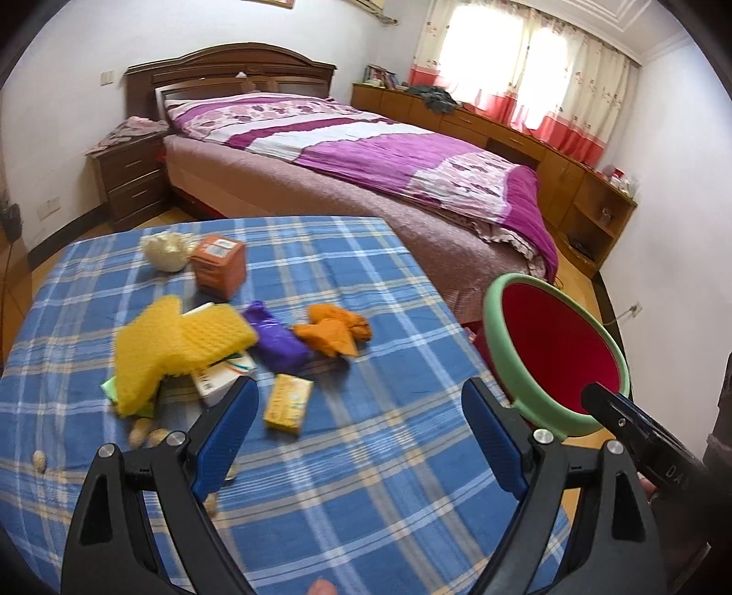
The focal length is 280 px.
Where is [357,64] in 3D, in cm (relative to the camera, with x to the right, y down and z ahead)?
(-5.6, -287.7, 248.7)

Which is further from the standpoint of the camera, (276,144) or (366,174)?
(276,144)

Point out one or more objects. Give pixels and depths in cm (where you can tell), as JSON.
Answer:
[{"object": "orange box", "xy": [220, 266], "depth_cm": 23.8}, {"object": "orange crumpled wad", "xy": [334, 334], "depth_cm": 22.2}, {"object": "purple wrapper", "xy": [275, 339], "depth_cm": 22.3}, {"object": "bed", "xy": [366, 160], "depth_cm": 83.8}, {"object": "blue plaid table", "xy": [366, 504], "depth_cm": 16.1}, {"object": "nightstand", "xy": [133, 179]}]

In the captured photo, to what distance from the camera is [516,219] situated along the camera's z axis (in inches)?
25.80

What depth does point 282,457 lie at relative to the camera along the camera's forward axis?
0.573 feet

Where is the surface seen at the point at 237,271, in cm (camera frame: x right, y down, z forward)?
(-12.9, -3.3, 26.9)

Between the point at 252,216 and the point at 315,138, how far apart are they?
43.0 centimetres

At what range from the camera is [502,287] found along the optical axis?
1.035ft

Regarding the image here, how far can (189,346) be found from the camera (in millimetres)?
183

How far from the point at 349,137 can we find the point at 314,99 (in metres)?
1.256

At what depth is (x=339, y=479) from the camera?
0.171 meters

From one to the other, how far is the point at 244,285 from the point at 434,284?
57.4 centimetres

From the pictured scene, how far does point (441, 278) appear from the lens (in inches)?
29.18

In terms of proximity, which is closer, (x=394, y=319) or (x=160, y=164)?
(x=394, y=319)

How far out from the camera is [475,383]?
0.103 meters

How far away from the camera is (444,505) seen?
0.541 ft

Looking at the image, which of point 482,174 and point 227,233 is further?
point 482,174
